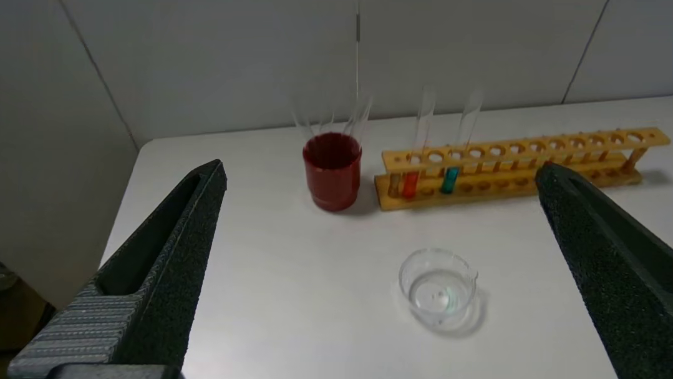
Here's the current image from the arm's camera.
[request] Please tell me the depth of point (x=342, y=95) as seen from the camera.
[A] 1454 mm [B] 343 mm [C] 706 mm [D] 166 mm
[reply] C
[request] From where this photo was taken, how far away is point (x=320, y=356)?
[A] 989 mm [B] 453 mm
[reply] B
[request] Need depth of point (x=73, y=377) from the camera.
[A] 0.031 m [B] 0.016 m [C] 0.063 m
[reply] C
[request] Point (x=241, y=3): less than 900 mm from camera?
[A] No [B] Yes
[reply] B
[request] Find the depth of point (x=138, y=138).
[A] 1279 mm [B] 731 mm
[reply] B
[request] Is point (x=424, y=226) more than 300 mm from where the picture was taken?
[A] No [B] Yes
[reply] B
